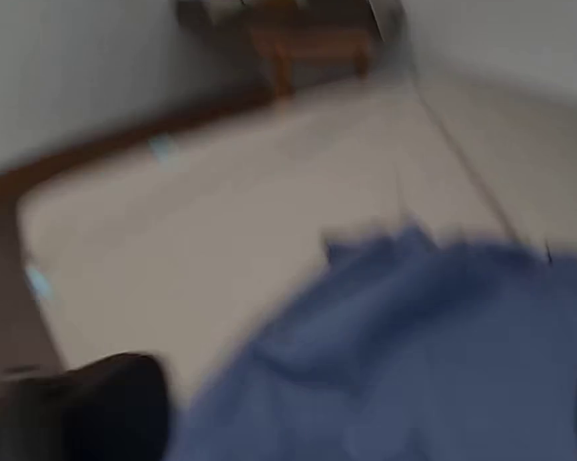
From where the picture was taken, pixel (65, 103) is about 1634 millimetres away.
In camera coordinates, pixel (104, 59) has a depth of 1640 millimetres.
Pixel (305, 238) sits 494 millimetres from the camera.
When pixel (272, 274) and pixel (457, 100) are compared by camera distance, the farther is pixel (457, 100).
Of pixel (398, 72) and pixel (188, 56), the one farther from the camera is pixel (188, 56).
